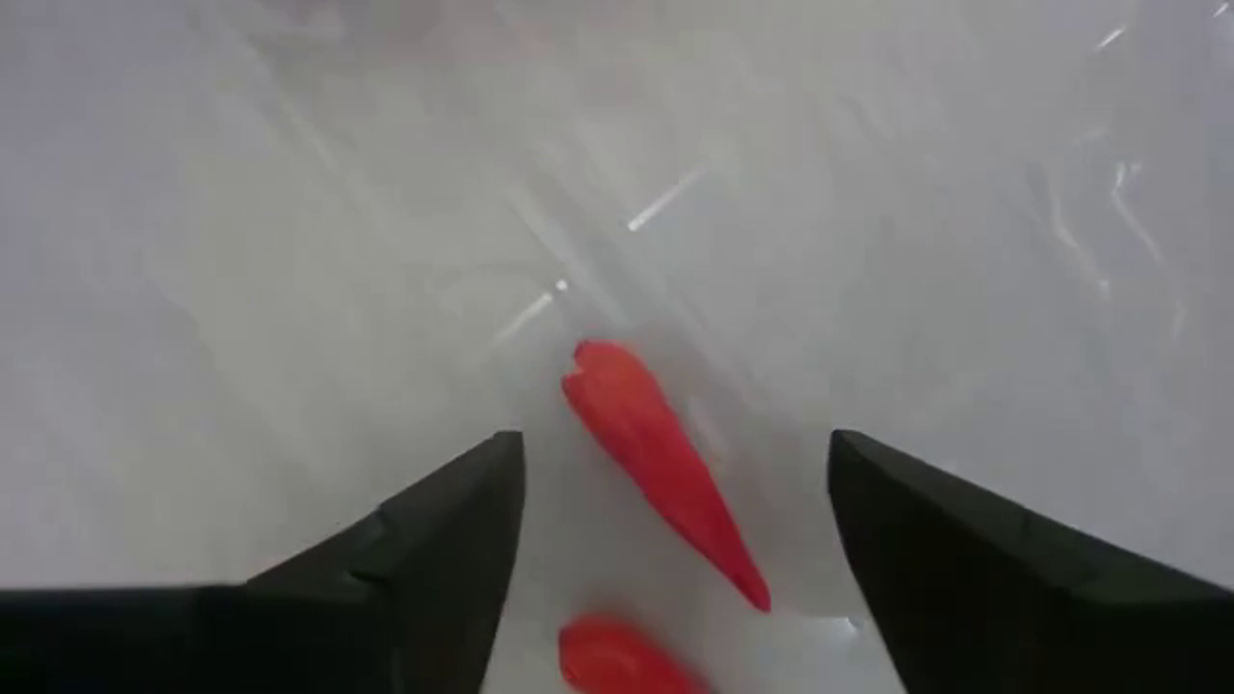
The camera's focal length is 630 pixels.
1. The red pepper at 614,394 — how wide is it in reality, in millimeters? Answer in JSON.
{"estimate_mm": 12}
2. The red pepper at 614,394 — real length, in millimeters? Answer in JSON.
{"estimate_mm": 59}
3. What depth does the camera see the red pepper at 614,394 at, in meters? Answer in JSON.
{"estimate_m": 0.111}
